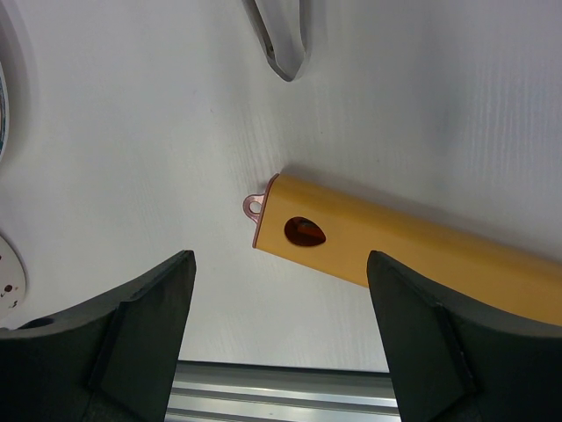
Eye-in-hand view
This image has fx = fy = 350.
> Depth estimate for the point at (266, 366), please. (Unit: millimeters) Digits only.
304
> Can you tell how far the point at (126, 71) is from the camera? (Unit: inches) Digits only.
9.3
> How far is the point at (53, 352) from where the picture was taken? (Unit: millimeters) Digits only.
59
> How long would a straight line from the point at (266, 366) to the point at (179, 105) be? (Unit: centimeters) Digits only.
22.7
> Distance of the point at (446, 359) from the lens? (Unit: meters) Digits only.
0.079
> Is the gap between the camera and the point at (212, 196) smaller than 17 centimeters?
No
